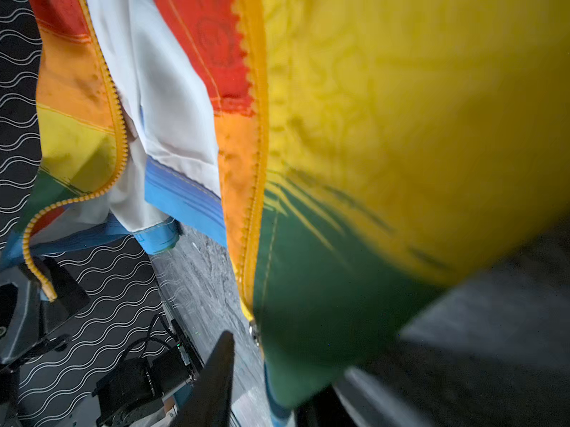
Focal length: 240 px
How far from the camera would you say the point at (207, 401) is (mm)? roughly 61 millimeters
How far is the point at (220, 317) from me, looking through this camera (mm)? roughly 192 millimeters
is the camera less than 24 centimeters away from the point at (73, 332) no
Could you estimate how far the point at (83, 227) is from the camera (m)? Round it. roughly 0.20 meters
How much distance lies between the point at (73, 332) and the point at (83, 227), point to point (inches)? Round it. roughly 23 inches
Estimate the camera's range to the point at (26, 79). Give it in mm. roughly 482 millimeters
